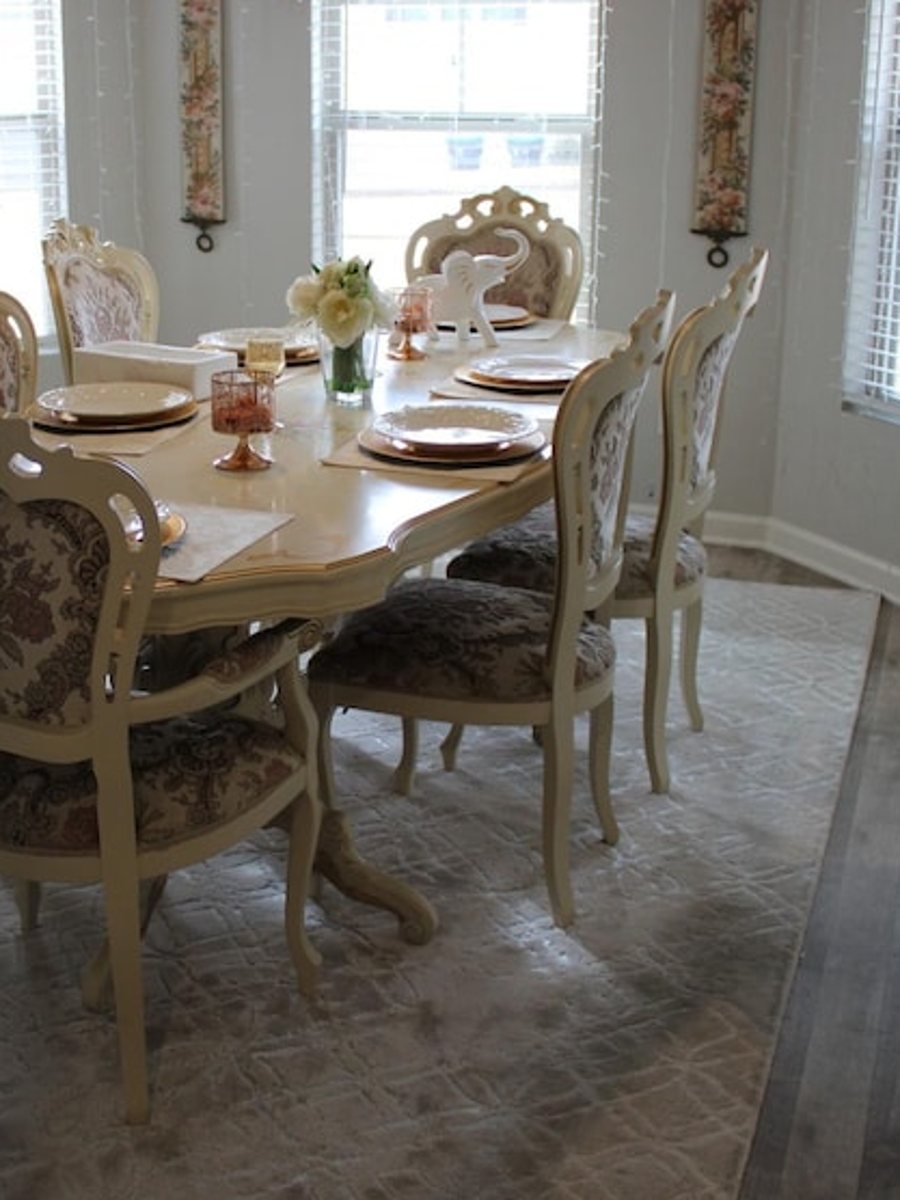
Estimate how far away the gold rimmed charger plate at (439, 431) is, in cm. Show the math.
Edges: (358, 435), (544, 435)
Actual span ≈ 35.0 cm
Span in pixels = 544 − 358 = 186 px
Focal length ≈ 1810 px
Depth = focal length × actual span ÷ span in pixels = 1810 × 35.0 ÷ 186 = 340.6 cm
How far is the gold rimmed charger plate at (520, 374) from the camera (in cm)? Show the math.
Edges: (454, 375), (579, 375)
Actual span ≈ 27.2 cm
Span in pixels = 579 − 454 = 125 px
Depth = focal length × actual span ÷ span in pixels = 1810 × 27.2 ÷ 125 = 393.9 cm
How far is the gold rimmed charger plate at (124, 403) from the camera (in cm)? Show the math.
Edges: (33, 411), (197, 405)
Actual span ≈ 34.0 cm
Span in pixels = √((197 − 33)² + (411 − 405)²) = 164 px
Depth = focal length × actual span ÷ span in pixels = 1810 × 34.0 ÷ 164 = 375.2 cm
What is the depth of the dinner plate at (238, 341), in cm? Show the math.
Edges: (196, 344), (319, 344)
Actual span ≈ 29.6 cm
Span in pixels = 319 − 196 = 123 px
Depth = focal length × actual span ÷ span in pixels = 1810 × 29.6 ÷ 123 = 435.6 cm
